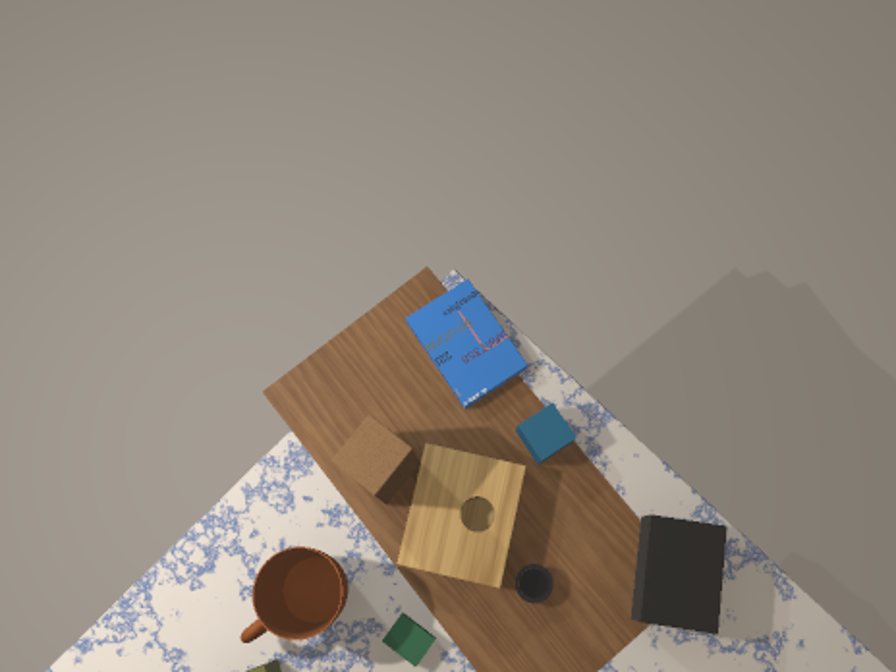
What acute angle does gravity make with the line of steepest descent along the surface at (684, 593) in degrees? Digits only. 90
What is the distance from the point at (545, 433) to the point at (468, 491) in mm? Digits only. 93
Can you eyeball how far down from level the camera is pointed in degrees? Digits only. 76
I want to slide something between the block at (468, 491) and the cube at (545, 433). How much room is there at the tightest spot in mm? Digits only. 15
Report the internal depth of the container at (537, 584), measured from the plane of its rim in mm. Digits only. 16
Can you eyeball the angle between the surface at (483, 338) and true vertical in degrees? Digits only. 90
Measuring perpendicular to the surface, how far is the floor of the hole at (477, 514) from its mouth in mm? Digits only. 30
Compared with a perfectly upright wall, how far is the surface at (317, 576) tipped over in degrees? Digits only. 90
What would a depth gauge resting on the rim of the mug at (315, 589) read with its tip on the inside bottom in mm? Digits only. 93
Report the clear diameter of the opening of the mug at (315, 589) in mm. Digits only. 76
